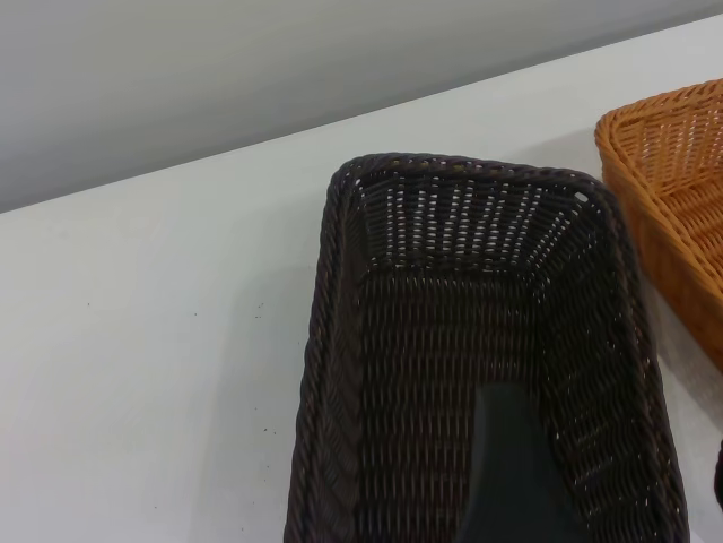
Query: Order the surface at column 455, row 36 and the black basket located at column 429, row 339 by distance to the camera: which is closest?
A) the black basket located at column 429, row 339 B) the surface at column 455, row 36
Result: A
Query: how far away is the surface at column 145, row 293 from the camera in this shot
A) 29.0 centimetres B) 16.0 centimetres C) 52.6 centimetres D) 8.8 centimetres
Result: C
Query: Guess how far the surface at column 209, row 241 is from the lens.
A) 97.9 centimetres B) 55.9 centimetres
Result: B
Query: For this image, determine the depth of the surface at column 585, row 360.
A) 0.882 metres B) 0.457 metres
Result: B
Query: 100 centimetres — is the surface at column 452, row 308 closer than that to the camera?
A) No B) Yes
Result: B
